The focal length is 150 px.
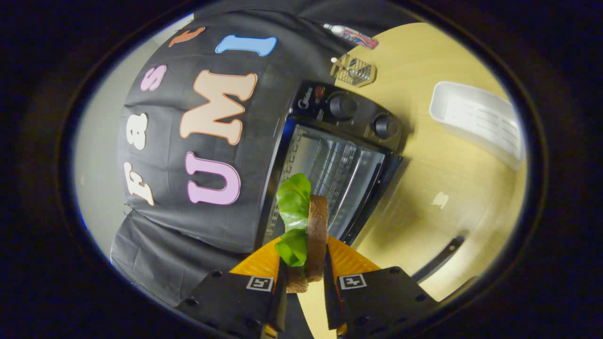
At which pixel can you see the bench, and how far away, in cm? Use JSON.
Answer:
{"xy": [424, 155], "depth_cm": 19.0}

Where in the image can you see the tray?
[478, 122]

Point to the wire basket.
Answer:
[354,70]

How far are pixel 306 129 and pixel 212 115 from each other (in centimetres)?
58.1

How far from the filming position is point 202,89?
0.460 meters

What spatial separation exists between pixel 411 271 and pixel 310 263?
179 mm

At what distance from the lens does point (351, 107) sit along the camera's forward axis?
0.523ft

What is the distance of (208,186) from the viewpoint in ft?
2.186

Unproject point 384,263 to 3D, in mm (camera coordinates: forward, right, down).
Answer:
(198, 137, 173)

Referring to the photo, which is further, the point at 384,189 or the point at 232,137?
the point at 232,137

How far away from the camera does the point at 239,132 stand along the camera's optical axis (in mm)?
594

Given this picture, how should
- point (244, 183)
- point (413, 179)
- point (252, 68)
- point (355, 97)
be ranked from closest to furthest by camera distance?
point (355, 97), point (413, 179), point (252, 68), point (244, 183)

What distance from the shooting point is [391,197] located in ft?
0.797

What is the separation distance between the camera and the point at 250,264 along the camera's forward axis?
83 millimetres

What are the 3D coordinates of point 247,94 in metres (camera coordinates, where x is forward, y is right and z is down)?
(0.529, -0.242, -0.392)

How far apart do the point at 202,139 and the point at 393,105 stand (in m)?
0.722

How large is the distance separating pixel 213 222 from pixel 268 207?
791 mm

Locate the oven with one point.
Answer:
[330,160]

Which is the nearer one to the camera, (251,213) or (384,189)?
(384,189)

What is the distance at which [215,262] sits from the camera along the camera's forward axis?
0.709 metres

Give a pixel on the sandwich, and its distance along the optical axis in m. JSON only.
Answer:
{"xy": [316, 235], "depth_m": 0.108}

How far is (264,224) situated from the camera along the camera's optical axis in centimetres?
20.5
